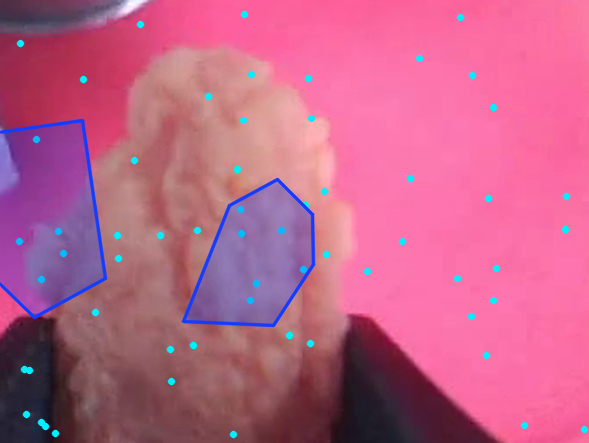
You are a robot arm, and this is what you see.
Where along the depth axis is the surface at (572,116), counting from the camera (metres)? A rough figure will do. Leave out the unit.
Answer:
0.17
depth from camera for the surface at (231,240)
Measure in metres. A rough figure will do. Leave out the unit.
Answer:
0.10
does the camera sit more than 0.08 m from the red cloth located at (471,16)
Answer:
yes
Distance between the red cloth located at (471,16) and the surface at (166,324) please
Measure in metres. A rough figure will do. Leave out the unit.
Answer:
0.09
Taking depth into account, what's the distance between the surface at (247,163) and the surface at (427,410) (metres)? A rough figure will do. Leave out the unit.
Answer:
0.03
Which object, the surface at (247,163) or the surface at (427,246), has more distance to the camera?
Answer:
surface at (427,246)
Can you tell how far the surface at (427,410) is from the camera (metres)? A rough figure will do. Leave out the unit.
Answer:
0.09
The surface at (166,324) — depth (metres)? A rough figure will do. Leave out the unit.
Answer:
0.10
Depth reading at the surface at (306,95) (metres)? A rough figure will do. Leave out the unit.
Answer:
0.16
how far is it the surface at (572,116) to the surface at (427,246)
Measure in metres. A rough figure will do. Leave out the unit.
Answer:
0.04
